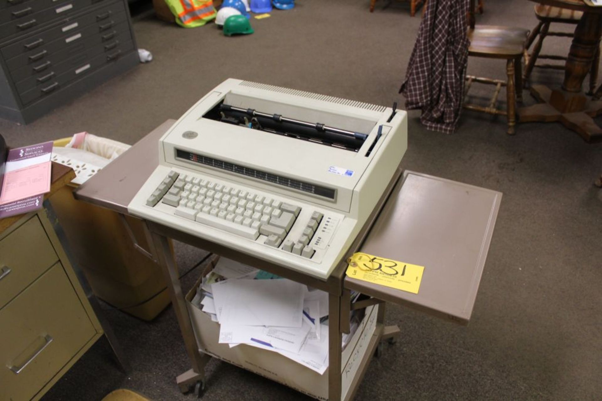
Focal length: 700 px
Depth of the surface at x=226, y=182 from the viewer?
158 cm.
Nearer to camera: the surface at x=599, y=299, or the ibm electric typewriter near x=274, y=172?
The ibm electric typewriter near x=274, y=172.
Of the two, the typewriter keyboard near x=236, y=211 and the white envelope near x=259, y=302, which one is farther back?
The white envelope.
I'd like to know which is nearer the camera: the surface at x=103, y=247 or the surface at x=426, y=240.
The surface at x=426, y=240.
